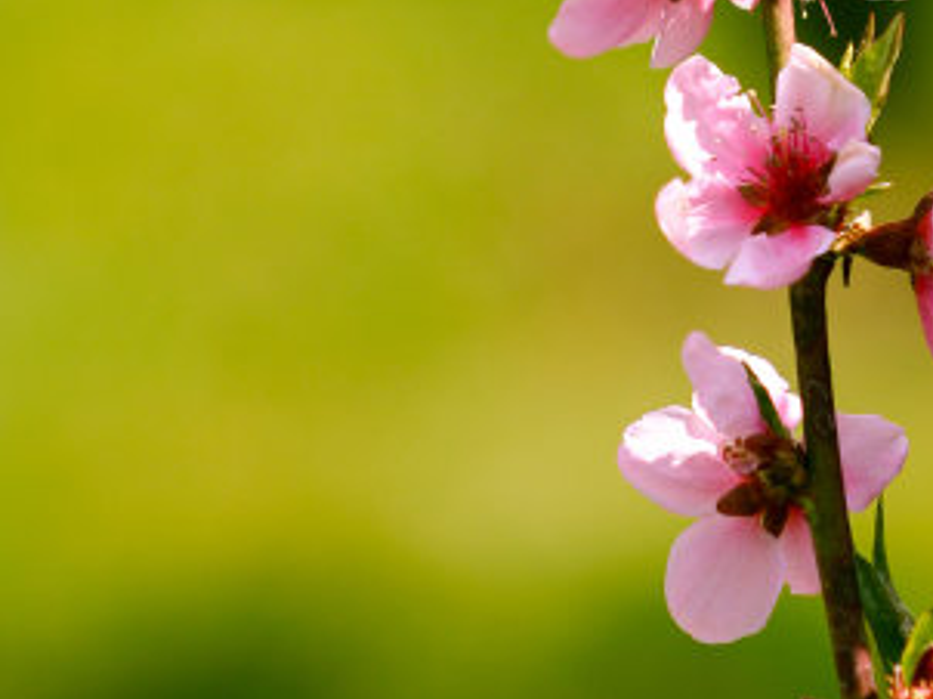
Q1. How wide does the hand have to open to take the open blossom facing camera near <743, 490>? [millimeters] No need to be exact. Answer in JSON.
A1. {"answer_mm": 32}

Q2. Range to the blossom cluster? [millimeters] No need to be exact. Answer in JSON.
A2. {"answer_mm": 352}

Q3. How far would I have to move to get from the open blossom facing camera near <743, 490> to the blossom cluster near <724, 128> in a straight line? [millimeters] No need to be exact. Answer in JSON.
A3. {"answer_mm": 41}

